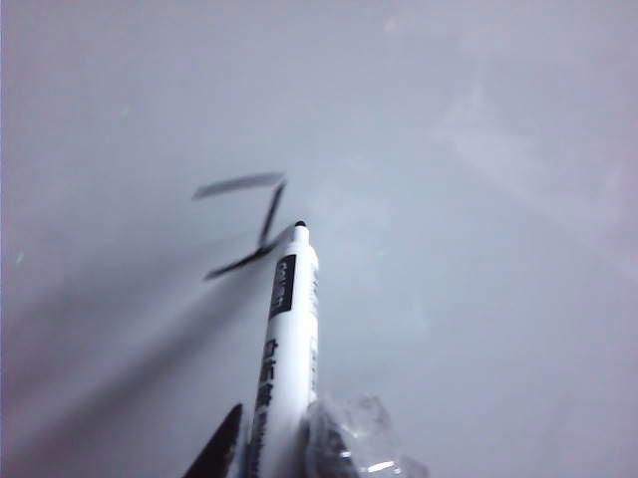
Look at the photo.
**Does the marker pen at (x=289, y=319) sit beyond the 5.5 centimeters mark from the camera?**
yes

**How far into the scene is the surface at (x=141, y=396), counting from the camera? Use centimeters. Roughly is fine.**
22 centimeters, roughly.

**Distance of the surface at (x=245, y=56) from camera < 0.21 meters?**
yes

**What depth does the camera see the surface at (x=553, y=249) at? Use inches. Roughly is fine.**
It's 7 inches away.

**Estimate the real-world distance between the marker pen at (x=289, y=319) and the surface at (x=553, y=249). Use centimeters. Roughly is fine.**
Straight line: 13 centimeters.

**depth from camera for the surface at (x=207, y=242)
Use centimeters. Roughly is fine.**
Its depth is about 19 centimeters.

